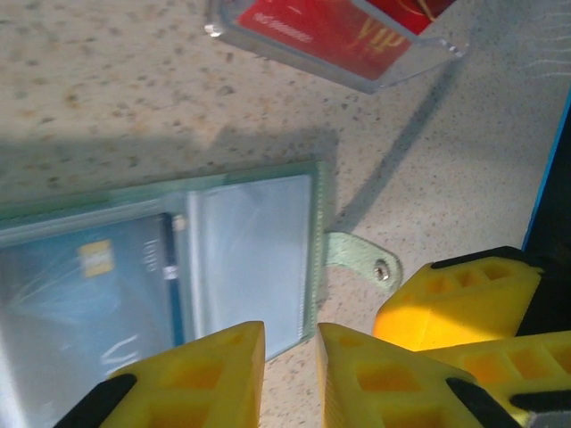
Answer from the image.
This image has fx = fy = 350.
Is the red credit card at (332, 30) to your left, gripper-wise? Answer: no
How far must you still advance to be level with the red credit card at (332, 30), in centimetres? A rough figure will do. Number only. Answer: 9
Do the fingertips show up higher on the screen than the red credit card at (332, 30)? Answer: no
